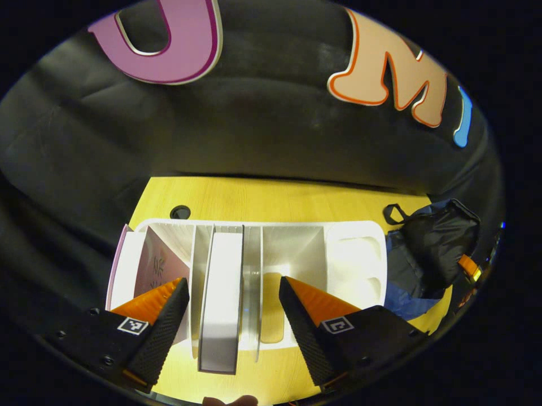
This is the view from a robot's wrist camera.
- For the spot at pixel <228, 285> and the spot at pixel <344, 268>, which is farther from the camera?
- My answer is the spot at pixel <344, 268>.
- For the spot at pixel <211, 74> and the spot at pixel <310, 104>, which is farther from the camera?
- My answer is the spot at pixel <310, 104>.
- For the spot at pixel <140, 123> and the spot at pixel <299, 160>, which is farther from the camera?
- My answer is the spot at pixel <299, 160>.
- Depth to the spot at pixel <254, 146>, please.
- It's about 36.2 centimetres away.
